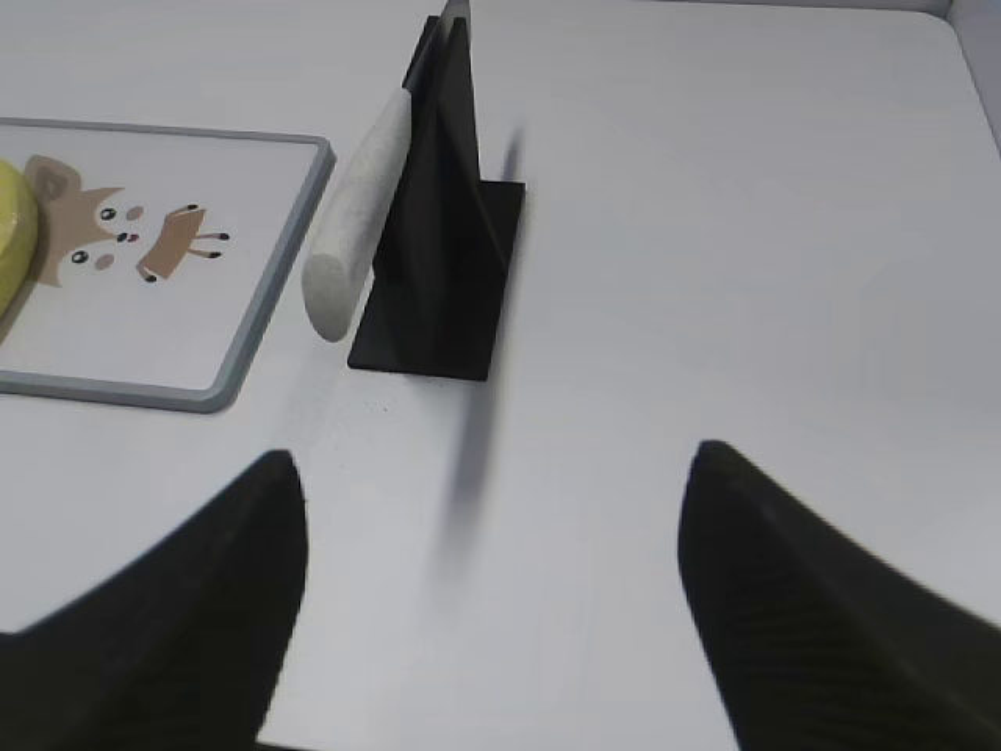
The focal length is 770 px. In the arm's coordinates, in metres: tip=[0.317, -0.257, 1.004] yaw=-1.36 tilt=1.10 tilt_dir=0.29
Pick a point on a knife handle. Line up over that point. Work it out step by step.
Knife handle: pixel (352, 219)
Spot straight below the gripper: below the picture
Offset right in the picture ≈ -0.063 m
Offset up in the picture ≈ 0.160 m
Picture right, in the arm's axes = (cos(yaw), sin(yaw)) = (cos(-1.36), sin(-1.36)) = (0.209, -0.978)
Picture up, in the arm's axes = (-sin(yaw), cos(yaw)) = (0.978, 0.209)
Move = offset right * picture right + offset up * picture up = -0.063 * (0.209, -0.978) + 0.160 * (0.978, 0.209) = (0.143, 0.095) m
New position = tip + move = (0.317, -0.257) + (0.143, 0.095) = (0.460, -0.162) m
Distance to move = sqrt(0.143^2 + 0.095^2) = 0.172 m
Lined up before the move (within 0.02 m)? 0.172 >= 0.02, so no
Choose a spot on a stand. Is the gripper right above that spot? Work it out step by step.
Stand: pixel (444, 235)
Spot straight below the gripper: below the picture
Offset right in the picture ≈ -0.050 m
Offset up in the picture ≈ 0.250 m
Picture right, in the arm's axes = (cos(yaw), sin(yaw)) = (cos(-1.36), sin(-1.36)) = (0.209, -0.978)
Picture up, in the arm's axes = (-sin(yaw), cos(yaw)) = (0.978, 0.209)
Move = offset right * picture right + offset up * picture up = -0.050 * (0.209, -0.978) + 0.250 * (0.978, 0.209) = (0.234, 0.101) m
New position = tip + move = (0.317, -0.257) + (0.234, 0.101) = (0.551, -0.156) m
Distance to move = sqrt(0.234^2 + 0.101^2) = 0.255 m
Lined up (within 0.02 m)? 0.255 >= 0.02, so no
